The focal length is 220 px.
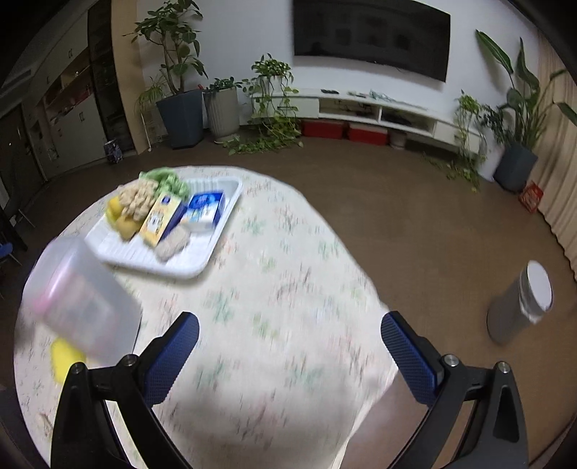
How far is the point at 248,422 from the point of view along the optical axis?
148mm

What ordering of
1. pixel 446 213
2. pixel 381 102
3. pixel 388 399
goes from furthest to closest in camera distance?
pixel 381 102 > pixel 446 213 > pixel 388 399

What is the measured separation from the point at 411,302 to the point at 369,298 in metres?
0.62

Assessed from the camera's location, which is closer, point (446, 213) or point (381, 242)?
point (381, 242)

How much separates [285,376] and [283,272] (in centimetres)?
11.9

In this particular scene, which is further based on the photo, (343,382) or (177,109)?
(177,109)

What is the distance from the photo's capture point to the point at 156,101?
1.45 meters

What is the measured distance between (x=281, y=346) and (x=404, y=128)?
1.87 metres

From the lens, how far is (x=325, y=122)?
157.9cm

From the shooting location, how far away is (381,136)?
1561mm

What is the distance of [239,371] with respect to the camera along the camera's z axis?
0.597 ft

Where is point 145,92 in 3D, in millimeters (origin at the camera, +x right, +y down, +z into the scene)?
(-1368, -1509, 1361)

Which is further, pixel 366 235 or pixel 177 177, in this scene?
pixel 366 235

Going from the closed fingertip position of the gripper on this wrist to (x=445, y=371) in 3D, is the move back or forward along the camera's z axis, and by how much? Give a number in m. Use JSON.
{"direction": "back", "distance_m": 0.072}

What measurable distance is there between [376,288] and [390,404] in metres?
0.42

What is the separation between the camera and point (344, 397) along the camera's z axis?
16.0 cm

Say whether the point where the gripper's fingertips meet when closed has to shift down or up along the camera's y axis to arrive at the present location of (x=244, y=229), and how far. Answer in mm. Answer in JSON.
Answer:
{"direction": "up", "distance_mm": 66}

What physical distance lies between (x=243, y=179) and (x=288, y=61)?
172.6cm

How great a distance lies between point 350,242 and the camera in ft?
3.01

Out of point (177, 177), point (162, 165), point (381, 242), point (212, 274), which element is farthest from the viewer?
point (162, 165)

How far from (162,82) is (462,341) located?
9.068ft

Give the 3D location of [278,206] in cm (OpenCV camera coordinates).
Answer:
(-1.7, -6.8, 33.9)

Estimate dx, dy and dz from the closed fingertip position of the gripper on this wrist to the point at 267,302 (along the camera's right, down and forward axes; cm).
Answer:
(-2.4, 1.9, 10.2)

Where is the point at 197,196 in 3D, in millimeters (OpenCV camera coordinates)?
(-145, -86, 321)

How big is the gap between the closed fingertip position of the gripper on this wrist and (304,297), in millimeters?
106

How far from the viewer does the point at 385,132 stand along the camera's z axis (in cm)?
153.1

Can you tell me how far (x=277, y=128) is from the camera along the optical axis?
1.47m
